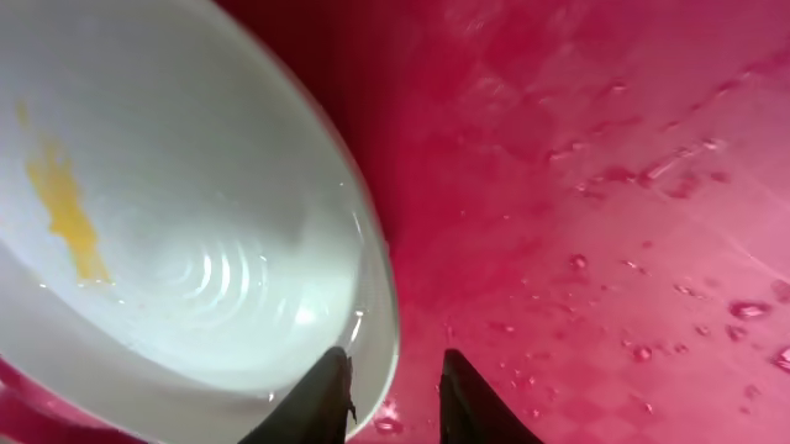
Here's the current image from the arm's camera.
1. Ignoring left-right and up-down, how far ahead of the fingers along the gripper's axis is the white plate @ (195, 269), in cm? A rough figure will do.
About 5 cm.
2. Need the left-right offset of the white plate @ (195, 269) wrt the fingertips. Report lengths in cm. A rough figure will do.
7 cm left.
